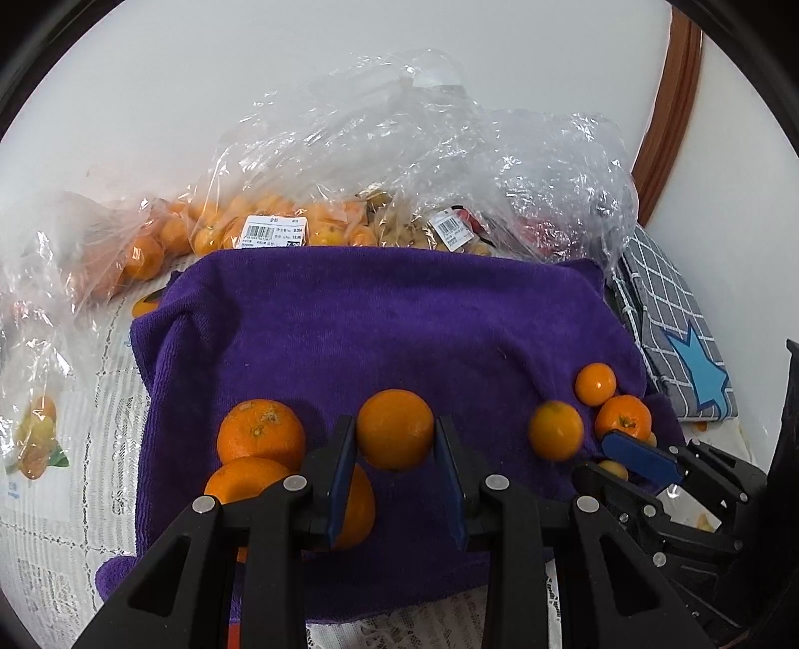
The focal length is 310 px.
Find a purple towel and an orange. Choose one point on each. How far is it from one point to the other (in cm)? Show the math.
Purple towel: at (314, 330), depth ≈ 19.5 cm
Orange: at (395, 420), depth ≈ 10.6 cm
Difference across the image ≈ 6.4 cm
Depth difference = 19.5 - 10.6 = 8.9 cm
Total distance = sqrt(difference across the image^2 + depth difference^2) = sqrt(6.4^2 + 8.9^2) = 11.0 cm
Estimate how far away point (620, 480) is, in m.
0.107
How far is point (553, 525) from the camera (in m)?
0.062
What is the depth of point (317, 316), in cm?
20.3
